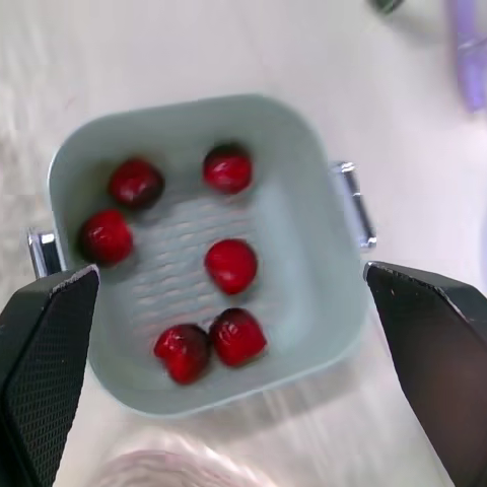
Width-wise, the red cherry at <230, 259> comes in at 3 centimetres.
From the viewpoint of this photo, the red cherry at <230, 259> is 24 centimetres away.
